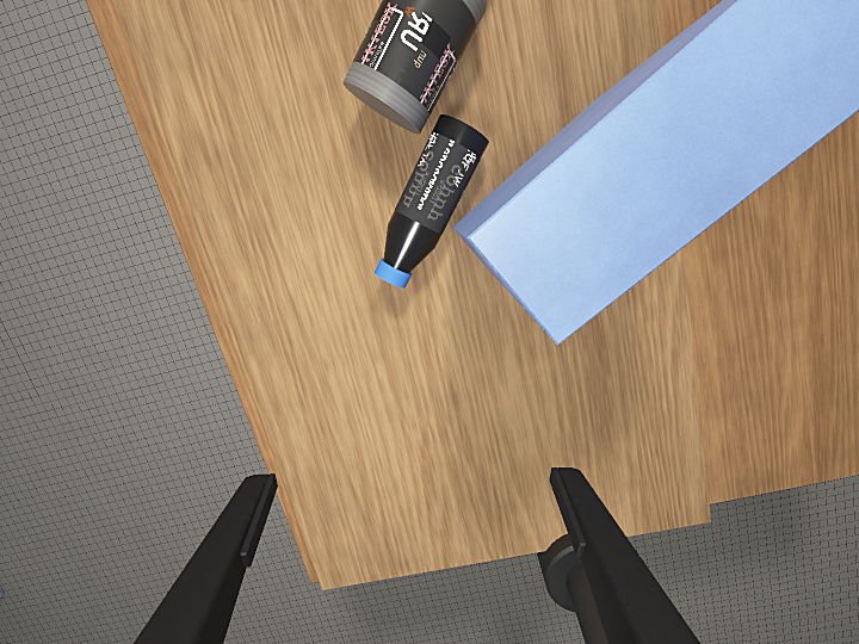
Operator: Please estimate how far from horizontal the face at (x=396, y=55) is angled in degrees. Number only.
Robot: 0
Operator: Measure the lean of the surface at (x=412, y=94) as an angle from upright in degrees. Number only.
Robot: 53
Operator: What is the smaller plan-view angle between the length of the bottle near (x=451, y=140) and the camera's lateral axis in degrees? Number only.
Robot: 63
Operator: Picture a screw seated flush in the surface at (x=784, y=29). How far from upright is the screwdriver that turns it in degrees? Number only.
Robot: 0
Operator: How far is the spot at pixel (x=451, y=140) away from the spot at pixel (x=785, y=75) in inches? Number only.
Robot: 9
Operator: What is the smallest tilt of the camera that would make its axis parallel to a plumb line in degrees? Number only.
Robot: 14
